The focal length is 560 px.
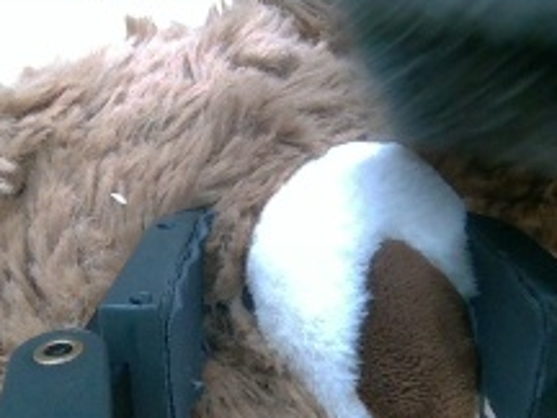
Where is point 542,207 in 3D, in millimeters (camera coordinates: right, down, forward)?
(52, 0, 109)

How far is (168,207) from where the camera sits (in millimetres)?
121

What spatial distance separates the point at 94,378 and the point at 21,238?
82mm

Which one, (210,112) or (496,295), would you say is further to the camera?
(210,112)

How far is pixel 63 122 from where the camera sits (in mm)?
141

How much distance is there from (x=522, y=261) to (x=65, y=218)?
10.2cm

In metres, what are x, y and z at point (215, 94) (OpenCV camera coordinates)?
(-0.016, -0.029, 0.142)

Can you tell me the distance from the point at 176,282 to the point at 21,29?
251 mm

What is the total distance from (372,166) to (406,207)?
0.01 metres

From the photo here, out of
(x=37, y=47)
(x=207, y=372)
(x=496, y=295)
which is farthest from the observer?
(x=37, y=47)

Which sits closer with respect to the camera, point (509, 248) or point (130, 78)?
point (509, 248)

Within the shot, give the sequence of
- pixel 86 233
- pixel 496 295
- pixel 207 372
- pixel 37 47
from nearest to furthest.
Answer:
pixel 496 295, pixel 207 372, pixel 86 233, pixel 37 47

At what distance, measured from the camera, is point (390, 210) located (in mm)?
124

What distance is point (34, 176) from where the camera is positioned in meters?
0.14

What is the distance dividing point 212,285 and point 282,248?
0.78 inches

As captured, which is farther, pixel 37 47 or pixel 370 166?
pixel 37 47

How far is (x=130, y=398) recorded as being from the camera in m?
0.07

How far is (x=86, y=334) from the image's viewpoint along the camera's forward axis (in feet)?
0.24

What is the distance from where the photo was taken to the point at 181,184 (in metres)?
0.13

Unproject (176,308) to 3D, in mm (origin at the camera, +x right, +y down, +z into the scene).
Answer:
(-15, 14, 81)

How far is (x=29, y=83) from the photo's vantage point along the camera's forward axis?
0.469 ft

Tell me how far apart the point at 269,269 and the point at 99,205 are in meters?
0.05

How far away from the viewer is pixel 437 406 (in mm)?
93
